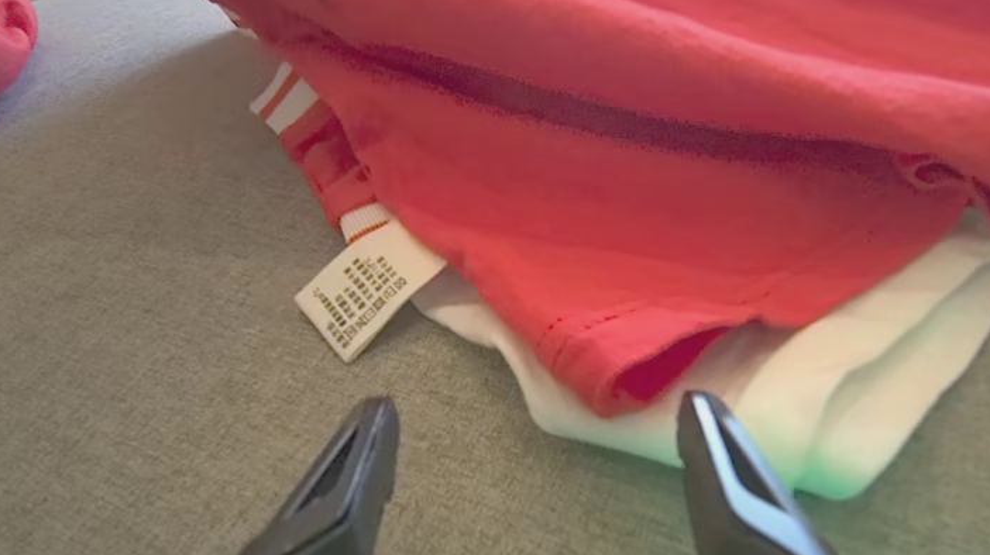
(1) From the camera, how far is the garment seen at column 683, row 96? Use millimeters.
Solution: ~165 mm
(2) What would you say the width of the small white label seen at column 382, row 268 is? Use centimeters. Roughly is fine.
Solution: ~3 cm
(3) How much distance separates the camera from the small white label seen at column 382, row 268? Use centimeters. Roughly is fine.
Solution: ~17 cm
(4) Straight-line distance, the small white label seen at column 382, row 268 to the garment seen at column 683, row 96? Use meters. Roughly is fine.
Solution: ~0.08 m
